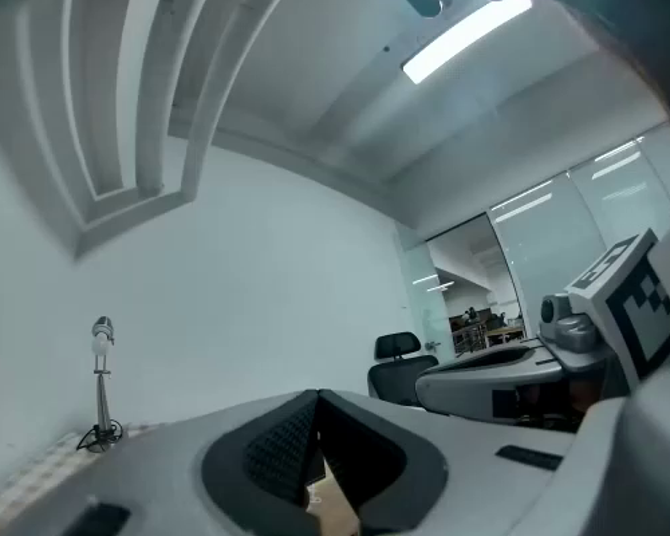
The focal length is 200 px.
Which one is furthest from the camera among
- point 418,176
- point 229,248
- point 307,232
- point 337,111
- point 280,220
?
point 418,176

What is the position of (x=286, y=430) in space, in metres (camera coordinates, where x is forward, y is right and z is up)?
(0.065, -0.019, -0.067)

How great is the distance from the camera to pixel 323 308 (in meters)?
1.26

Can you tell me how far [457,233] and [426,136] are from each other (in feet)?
6.82

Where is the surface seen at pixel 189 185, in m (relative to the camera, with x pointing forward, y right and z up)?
(0.873, -0.740, 0.452)

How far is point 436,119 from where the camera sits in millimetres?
2217

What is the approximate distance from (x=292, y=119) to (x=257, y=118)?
14.48 inches

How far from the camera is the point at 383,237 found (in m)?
2.14

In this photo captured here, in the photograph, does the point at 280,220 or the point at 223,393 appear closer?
the point at 223,393

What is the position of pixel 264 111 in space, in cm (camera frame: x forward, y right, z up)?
(175.4, -67.5, 162.6)

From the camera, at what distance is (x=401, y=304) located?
187.6 centimetres

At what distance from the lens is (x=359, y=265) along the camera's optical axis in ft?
5.50

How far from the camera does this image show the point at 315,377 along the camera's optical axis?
40.43 inches

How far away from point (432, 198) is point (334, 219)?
73.15 inches

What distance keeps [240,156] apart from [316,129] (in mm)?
1263

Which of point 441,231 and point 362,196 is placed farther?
point 441,231

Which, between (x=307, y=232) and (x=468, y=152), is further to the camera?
(x=468, y=152)

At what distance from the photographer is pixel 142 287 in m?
0.65

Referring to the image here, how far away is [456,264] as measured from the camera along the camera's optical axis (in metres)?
4.29

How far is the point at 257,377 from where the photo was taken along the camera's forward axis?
831 mm

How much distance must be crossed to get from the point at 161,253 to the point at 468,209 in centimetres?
314.3

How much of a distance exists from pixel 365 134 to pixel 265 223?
6.518 feet

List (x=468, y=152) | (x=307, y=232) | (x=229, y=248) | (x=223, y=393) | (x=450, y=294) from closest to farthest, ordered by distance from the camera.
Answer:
(x=223, y=393) < (x=229, y=248) < (x=307, y=232) < (x=468, y=152) < (x=450, y=294)
